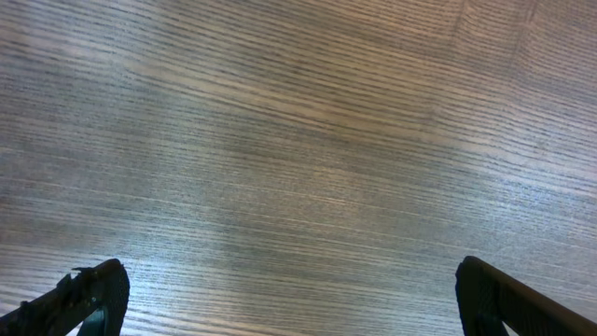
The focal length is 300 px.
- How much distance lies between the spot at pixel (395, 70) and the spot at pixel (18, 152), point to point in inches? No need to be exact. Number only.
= 8
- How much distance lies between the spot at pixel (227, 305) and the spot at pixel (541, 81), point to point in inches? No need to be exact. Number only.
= 9
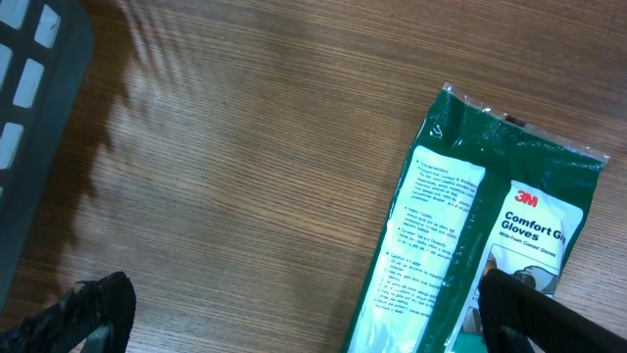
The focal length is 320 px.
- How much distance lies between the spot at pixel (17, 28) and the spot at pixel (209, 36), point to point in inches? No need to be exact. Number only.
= 4
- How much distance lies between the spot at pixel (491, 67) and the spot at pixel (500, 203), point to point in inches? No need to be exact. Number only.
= 4
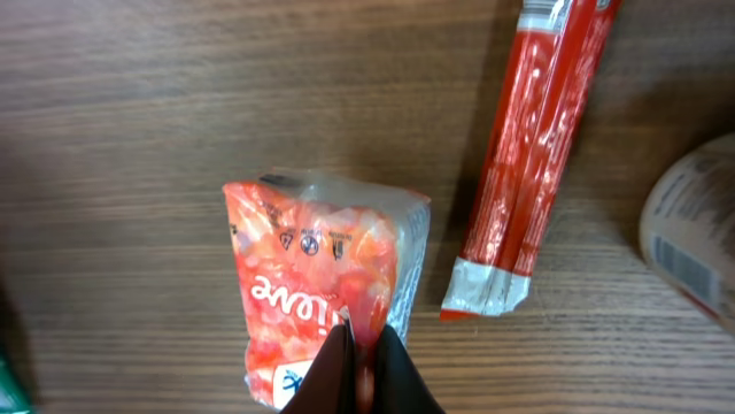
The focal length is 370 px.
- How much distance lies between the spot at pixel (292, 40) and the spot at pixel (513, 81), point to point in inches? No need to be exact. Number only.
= 3
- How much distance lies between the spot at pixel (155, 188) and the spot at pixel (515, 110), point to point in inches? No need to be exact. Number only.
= 6
